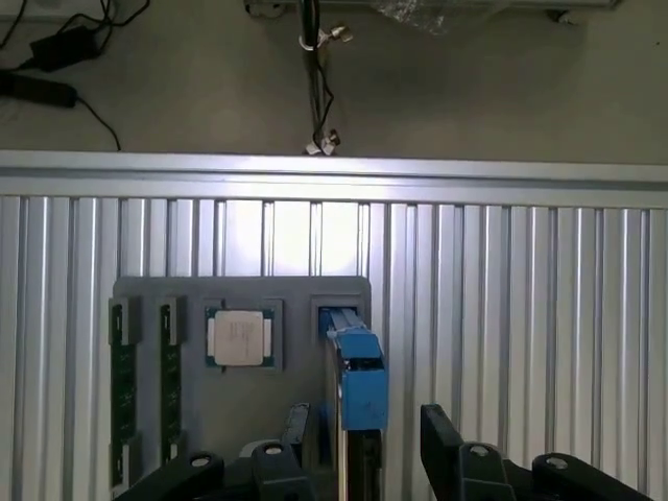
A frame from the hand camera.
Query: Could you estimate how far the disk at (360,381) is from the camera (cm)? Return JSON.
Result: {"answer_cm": 18}
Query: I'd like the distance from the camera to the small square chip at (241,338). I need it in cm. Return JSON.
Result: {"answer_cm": 31}
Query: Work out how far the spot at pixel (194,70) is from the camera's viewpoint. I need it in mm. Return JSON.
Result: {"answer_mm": 1184}
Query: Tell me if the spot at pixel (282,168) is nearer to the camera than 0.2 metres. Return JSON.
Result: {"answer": false}
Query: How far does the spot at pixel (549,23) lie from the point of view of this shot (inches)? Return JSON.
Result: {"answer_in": 48}
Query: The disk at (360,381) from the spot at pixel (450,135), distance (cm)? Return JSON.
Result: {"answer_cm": 115}
